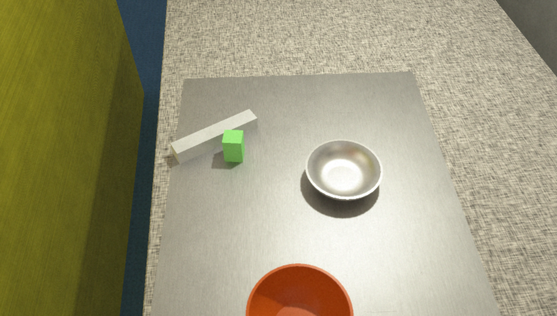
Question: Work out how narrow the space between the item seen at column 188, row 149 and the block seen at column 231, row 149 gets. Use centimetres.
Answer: 1

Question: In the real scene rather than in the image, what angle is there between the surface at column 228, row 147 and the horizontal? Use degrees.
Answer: 90

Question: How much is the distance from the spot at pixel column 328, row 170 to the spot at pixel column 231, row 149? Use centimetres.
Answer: 14

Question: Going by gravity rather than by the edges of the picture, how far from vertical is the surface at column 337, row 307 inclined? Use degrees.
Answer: 32

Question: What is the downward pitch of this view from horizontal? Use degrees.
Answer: 49

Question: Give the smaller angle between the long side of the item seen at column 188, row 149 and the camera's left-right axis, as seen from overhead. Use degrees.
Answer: 33

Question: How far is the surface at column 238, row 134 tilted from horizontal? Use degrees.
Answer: 1

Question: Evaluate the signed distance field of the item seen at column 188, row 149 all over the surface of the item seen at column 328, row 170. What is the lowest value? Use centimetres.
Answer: 11

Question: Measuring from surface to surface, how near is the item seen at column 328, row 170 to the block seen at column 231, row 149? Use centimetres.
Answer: 9

